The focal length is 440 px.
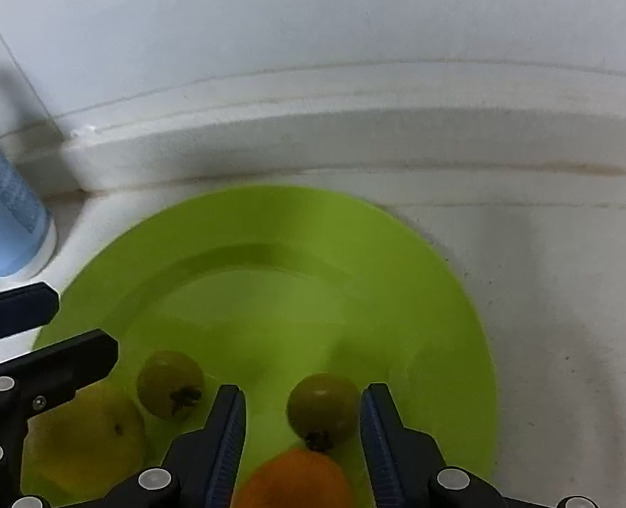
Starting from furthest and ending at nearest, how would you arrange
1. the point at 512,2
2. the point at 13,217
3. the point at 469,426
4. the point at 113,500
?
the point at 13,217 > the point at 512,2 > the point at 469,426 > the point at 113,500

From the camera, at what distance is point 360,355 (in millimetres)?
179

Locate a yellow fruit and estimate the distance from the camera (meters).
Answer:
(91, 440), 0.134 meters

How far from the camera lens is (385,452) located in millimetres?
81

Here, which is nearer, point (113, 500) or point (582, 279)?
point (113, 500)

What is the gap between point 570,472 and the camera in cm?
13.8

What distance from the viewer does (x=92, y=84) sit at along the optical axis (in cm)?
22.9

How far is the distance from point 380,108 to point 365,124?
0.042ft

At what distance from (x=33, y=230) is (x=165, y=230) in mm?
98

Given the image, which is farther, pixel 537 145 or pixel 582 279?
pixel 537 145

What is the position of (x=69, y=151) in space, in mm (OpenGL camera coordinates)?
(-163, 72, -258)

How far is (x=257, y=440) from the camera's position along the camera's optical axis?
166 mm

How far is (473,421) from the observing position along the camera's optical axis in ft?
0.471

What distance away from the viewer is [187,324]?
20.4 cm

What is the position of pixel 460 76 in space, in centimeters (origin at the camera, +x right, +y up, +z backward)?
(7.8, 9.4, -20.9)

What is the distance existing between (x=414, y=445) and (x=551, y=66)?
0.685ft

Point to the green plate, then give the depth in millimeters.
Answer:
(438, 302), 175 millimeters

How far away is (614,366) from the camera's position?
0.159m

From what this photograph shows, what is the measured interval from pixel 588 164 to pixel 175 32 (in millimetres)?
247
